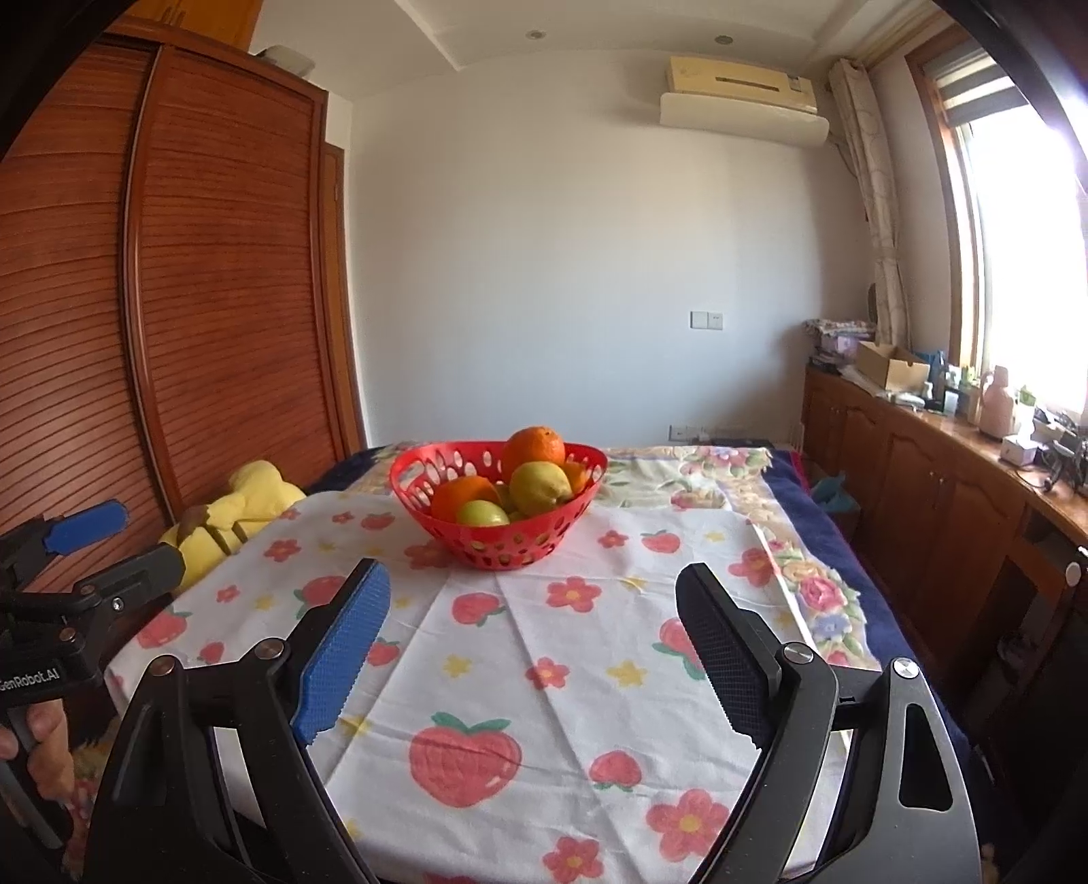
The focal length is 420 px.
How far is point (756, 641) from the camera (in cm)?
7.4
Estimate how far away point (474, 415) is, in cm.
231.4
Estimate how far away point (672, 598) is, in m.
0.38
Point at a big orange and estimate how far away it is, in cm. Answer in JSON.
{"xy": [534, 443], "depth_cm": 48.8}
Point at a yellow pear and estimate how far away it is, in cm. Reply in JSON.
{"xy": [538, 483], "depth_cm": 40.9}
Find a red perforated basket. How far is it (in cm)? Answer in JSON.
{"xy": [504, 547], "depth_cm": 39.6}
